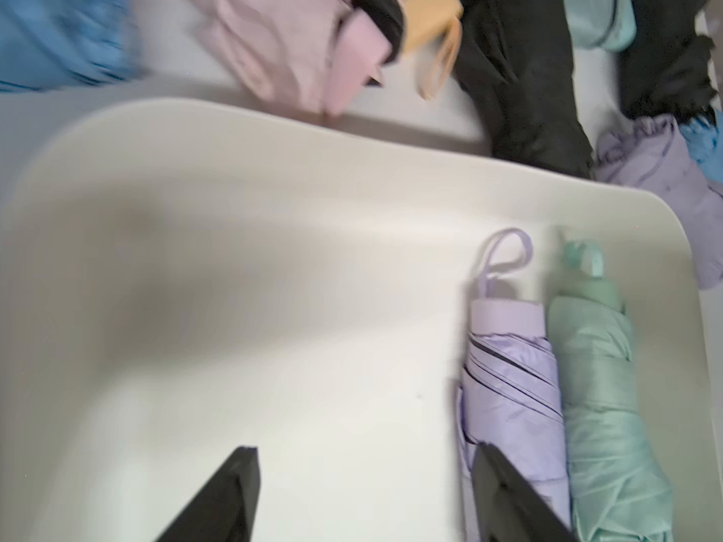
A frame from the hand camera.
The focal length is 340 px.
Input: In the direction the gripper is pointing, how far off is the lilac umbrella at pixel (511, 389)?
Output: Around 9.4 cm forward.
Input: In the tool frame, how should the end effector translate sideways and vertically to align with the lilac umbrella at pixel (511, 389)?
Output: Move 9.0 cm to the right and 7.1 cm down.
